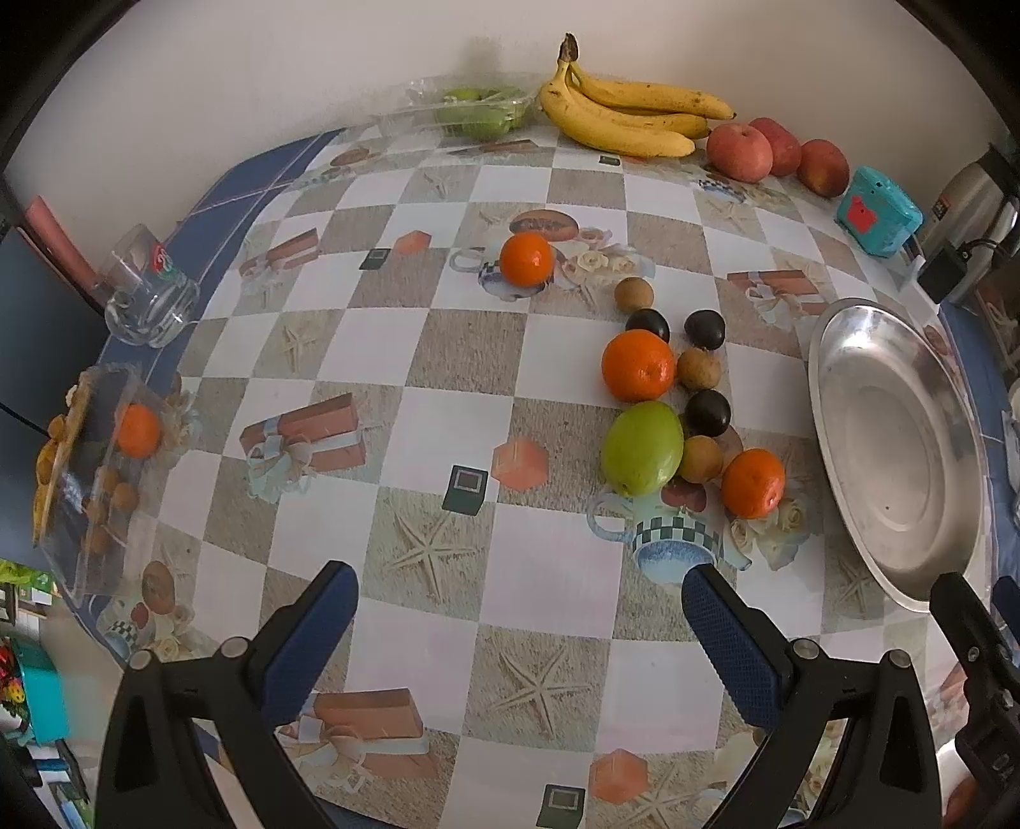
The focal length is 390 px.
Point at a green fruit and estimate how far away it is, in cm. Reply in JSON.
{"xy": [642, 447], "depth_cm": 17.3}
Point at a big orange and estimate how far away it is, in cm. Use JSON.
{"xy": [526, 257], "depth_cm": 22.3}
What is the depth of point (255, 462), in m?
0.217
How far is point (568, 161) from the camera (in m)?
0.301
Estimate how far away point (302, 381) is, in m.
0.235
